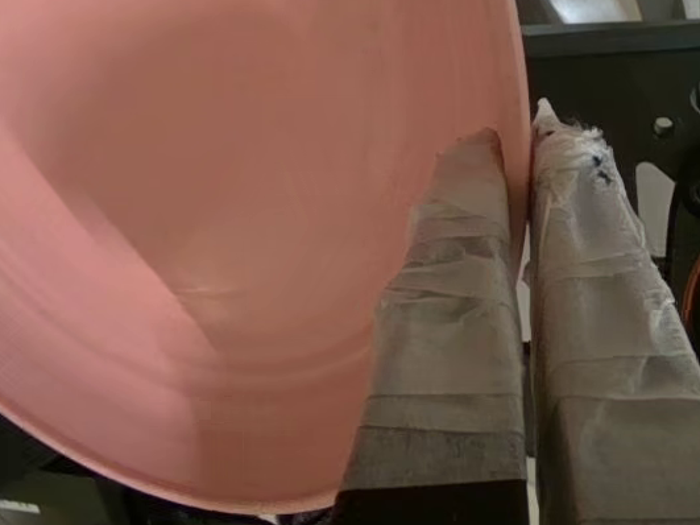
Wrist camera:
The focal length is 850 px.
The camera is separated from point <5, 255> by 23 centimetres.
The camera sees point <202, 434> at a depth of 21 centimetres.
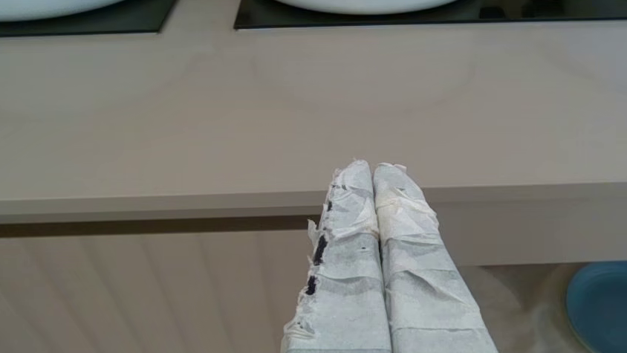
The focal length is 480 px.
The camera is separated from point <85, 205> by 35 centimetres.
The camera sees point <382, 128> at a depth of 40 centimetres.
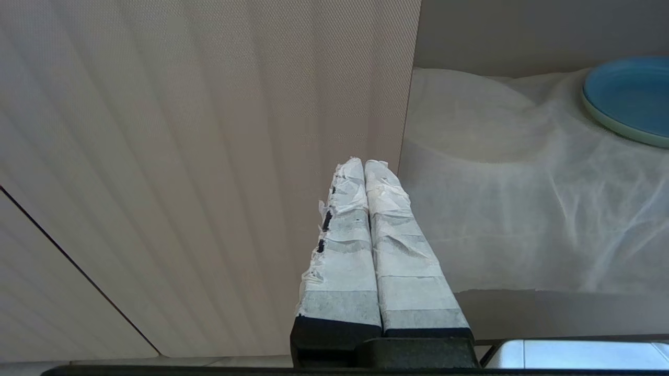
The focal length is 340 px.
The camera is separated from point <157, 242> by 40 centimetres.
The camera sees point <168, 31> at a depth of 24 centimetres.
